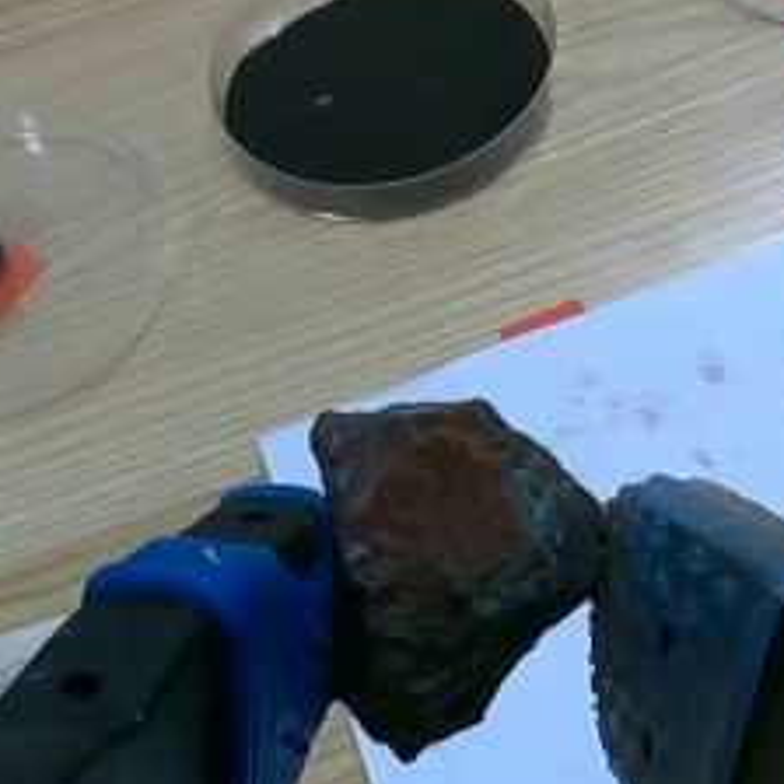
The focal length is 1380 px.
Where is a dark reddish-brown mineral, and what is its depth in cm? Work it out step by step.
Pixel: (467, 533)
Edge pixels: (450, 405), (481, 715)
Apparent size = sqrt((481 - 450)**2 + (715 - 405)**2) = 312 px
Actual size ~ 3.0 cm
Distance from the camera = focal length * actual size / apparent size = 1380 * 3.0 / 312 = 13.3 cm
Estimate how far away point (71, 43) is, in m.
0.386
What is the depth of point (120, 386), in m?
0.330
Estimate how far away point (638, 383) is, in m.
0.303
